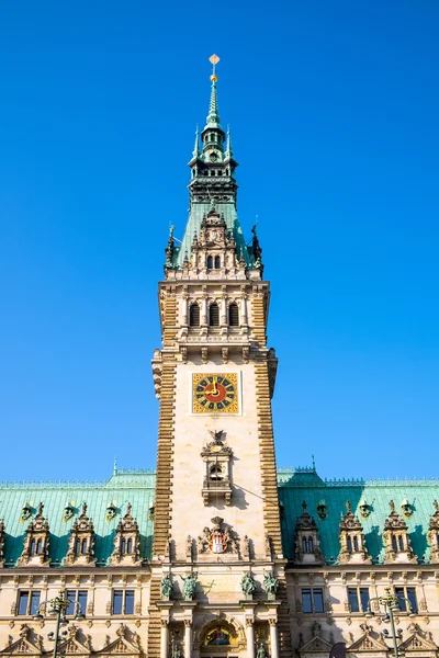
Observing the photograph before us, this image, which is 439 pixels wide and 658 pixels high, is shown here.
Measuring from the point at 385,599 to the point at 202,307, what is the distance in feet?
96.3

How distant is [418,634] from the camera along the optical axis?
5069cm

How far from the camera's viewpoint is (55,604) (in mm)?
37750

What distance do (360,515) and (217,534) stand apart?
40.6ft

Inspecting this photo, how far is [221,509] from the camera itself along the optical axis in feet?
172

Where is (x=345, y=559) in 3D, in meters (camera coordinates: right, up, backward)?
(8.41, -15.47, -53.50)

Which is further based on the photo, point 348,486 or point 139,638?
point 348,486

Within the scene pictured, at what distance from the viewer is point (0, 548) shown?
53.6 metres

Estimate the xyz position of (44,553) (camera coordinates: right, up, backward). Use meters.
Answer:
(-11.70, -15.00, -53.41)

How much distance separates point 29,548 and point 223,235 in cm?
2837

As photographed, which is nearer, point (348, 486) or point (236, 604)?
point (236, 604)

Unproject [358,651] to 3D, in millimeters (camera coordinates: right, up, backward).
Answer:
(8704, -20264, -50094)

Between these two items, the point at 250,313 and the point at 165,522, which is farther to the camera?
the point at 250,313

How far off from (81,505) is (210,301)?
59.2 feet

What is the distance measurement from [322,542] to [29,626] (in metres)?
20.2

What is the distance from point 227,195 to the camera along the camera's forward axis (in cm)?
7112

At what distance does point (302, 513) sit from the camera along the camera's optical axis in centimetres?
5628

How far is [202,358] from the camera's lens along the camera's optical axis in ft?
192

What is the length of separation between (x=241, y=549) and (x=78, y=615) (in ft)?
48.0

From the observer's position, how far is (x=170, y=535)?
51.2 metres

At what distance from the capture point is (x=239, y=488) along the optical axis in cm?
5312
